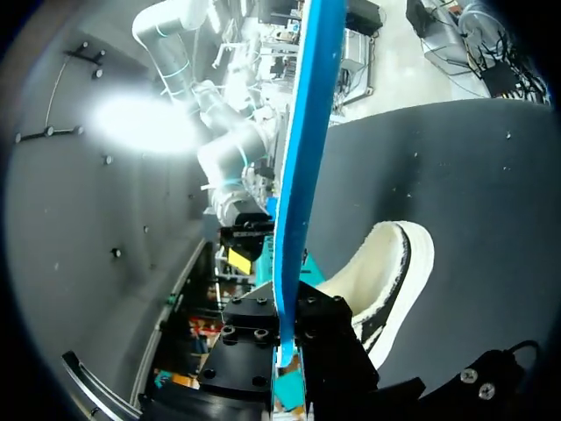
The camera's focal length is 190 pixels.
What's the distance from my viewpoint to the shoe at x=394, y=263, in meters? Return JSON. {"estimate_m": 0.145}
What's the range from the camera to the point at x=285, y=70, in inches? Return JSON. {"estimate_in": 105.6}
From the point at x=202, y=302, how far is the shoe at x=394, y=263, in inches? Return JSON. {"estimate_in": 165.0}
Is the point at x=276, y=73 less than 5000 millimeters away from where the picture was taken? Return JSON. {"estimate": true}
